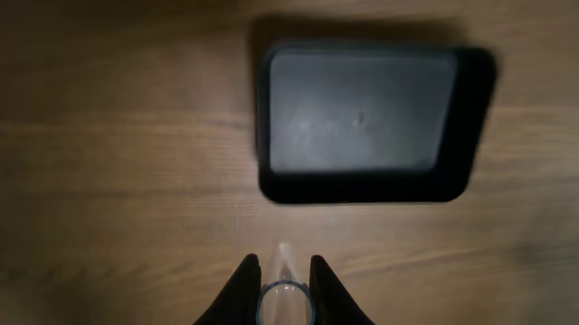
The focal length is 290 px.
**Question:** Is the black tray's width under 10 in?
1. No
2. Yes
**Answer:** 2

